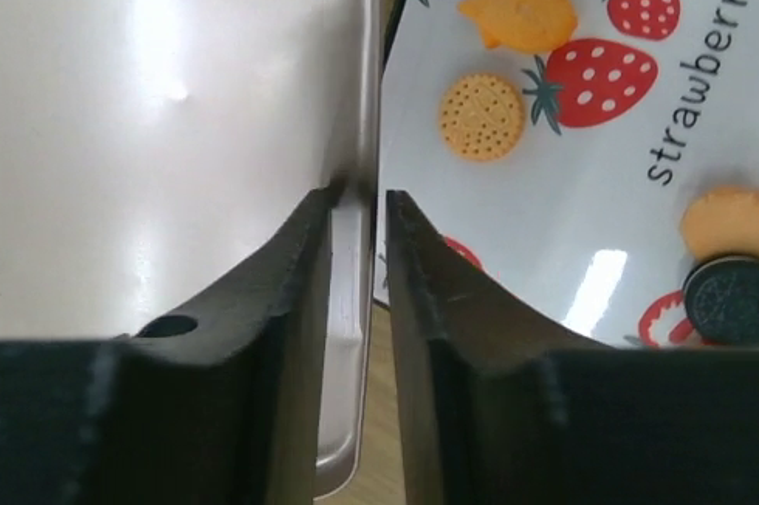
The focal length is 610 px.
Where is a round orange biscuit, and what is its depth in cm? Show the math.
Pixel: (482, 115)
Edges: (482, 73), (482, 161)
Span in the image = 161 - 73 = 88 px
Physical span ~ 5.0 cm
Depth = focal length * physical span / span in the image = 610 * 5.0 / 88 = 34.7 cm
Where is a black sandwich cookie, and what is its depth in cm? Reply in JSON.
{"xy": [742, 301], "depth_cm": 26.0}
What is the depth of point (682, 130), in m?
0.291
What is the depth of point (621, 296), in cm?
30.0
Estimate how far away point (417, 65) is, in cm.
35.2
